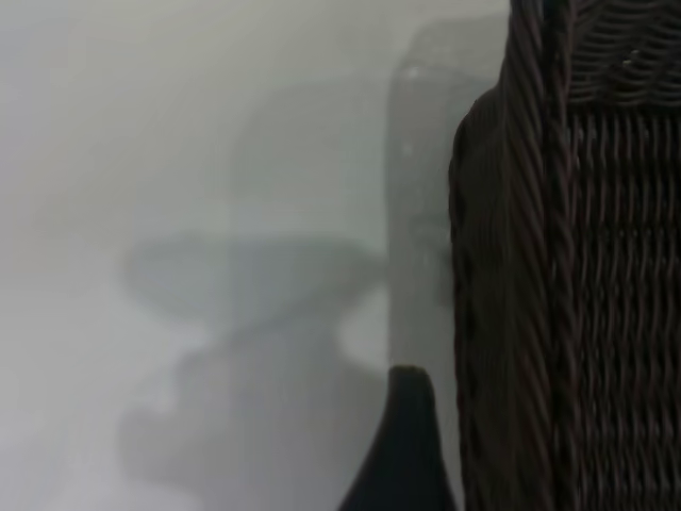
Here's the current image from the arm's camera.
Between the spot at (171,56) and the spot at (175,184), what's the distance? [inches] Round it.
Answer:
2in
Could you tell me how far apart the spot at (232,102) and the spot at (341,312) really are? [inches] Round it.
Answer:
3in
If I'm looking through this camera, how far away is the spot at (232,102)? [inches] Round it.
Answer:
9in
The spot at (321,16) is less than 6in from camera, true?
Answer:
no
